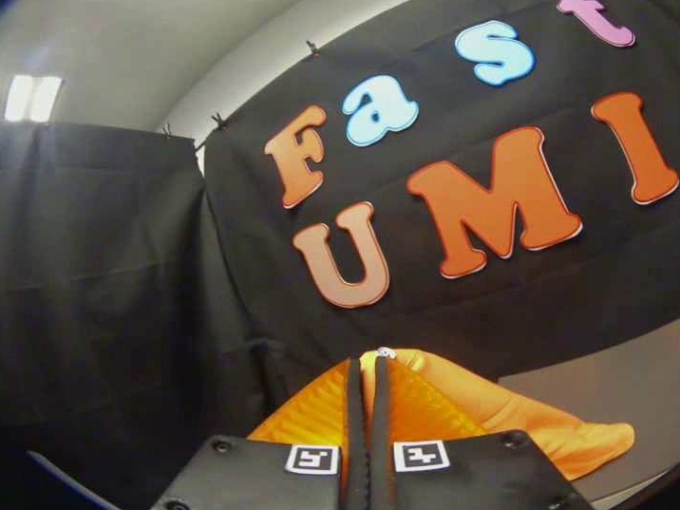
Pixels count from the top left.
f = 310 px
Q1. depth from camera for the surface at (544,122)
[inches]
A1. The camera sees the surface at (544,122) at a depth of 22.5 inches.

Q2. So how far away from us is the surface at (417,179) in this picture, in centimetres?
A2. From the viewpoint of this photo, the surface at (417,179) is 77.9 centimetres away.

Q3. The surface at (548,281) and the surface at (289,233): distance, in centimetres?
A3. The surface at (548,281) and the surface at (289,233) sit about 81.8 centimetres from each other.

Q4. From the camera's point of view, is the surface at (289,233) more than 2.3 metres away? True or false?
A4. False

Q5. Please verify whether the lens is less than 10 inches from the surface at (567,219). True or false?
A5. False

